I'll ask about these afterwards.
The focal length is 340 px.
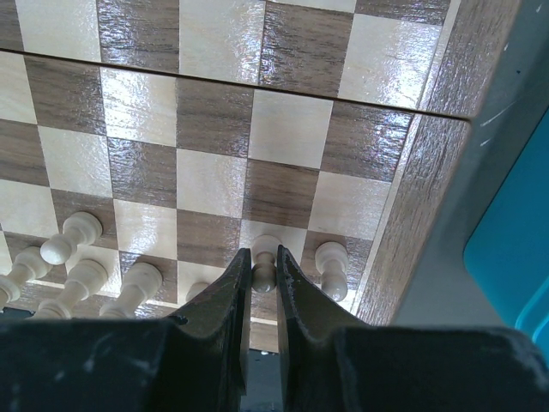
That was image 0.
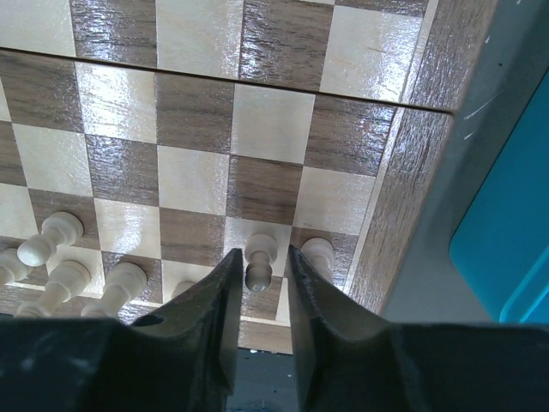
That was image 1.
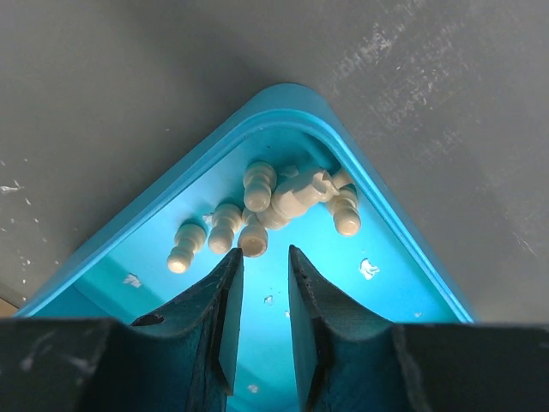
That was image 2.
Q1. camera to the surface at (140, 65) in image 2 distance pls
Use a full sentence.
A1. Relative to the camera, the surface at (140, 65) in image 2 sits at a depth of 145 mm.

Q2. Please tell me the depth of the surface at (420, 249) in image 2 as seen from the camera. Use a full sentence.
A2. Relative to the camera, the surface at (420, 249) in image 2 sits at a depth of 114 mm.

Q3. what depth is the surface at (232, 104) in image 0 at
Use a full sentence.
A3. The surface at (232, 104) in image 0 lies at roughly 132 mm from the camera.

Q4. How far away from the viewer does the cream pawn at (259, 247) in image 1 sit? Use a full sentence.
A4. The cream pawn at (259, 247) in image 1 appears at a camera distance of 152 mm.

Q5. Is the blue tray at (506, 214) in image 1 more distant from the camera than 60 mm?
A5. yes

